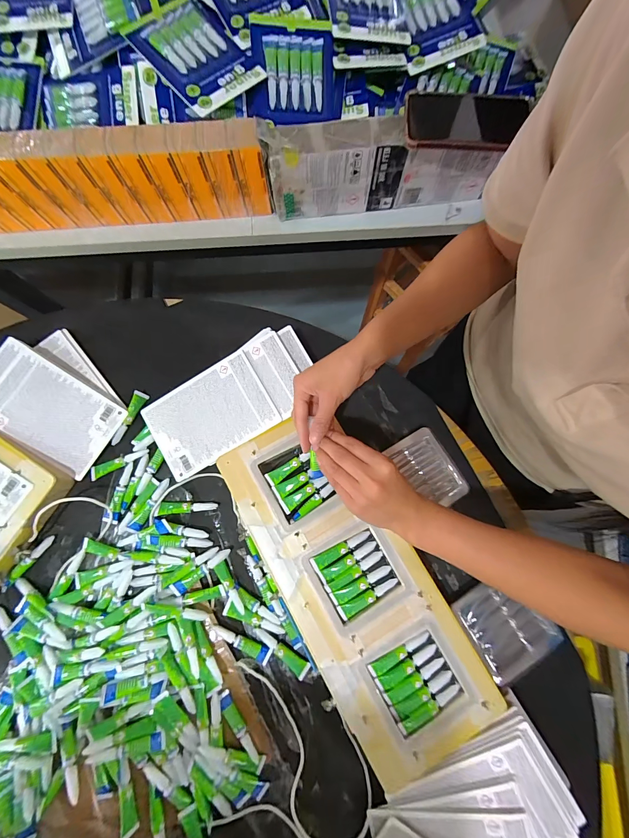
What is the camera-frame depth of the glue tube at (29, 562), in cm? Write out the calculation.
Opposite edges: (53, 535), (0, 592)
Actual size across the line of sight: about 10.3 cm
Size in pixels = sqrt((53 - 0)^2 + (592 - 535)^2) = 78 px
Focal length: about 320 px
Distance = focal length * actual size / size in pixels = 320 * 10.3 / 78 = 42.3 cm
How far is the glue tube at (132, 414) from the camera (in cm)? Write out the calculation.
Opposite edges: (139, 391), (113, 446)
Actual size across the line of sight: about 8.7 cm
Size in pixels = sqrt((139 - 113)^2 + (446 - 391)^2) = 61 px
Distance = focal length * actual size / size in pixels = 320 * 8.7 / 61 = 45.6 cm
